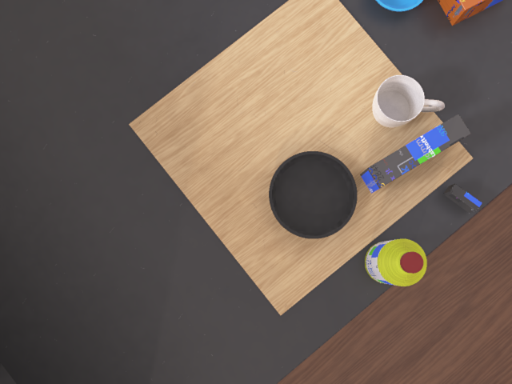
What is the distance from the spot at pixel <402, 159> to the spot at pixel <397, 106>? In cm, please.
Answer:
13.0 cm
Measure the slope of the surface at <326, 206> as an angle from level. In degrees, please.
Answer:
0°
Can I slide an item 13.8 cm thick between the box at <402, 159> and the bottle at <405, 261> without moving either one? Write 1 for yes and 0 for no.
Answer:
0
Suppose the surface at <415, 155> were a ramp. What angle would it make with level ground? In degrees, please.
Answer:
0°
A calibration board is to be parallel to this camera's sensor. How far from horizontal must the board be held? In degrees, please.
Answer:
6°
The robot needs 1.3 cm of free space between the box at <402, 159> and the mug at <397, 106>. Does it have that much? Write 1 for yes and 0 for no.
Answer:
1
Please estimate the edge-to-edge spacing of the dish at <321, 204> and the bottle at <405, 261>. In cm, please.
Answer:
5.8 cm
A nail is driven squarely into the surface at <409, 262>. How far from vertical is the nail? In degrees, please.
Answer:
0°
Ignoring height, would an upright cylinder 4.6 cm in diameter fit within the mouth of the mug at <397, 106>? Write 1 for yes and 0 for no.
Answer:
1
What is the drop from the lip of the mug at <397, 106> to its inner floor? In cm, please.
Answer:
7.2 cm
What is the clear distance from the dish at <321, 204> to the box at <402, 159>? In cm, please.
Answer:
1.6 cm
